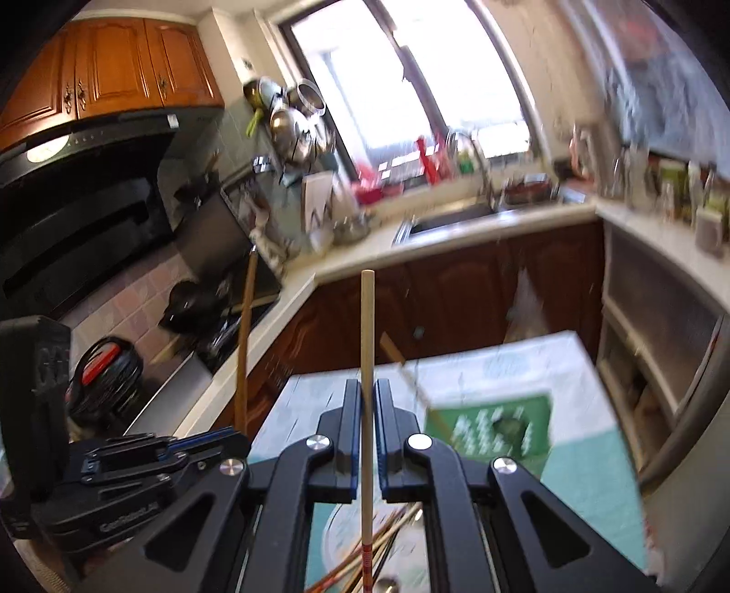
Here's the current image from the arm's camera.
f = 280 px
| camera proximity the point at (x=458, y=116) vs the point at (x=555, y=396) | the point at (x=555, y=396) |
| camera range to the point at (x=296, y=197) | 114.4 cm |
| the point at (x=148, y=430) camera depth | 43.5 cm |
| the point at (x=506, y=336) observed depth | 110.0 cm |
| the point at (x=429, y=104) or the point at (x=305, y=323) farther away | the point at (x=429, y=104) |
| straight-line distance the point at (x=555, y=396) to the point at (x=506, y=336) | 80.1 cm |
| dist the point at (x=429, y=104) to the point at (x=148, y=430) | 193.2 cm |
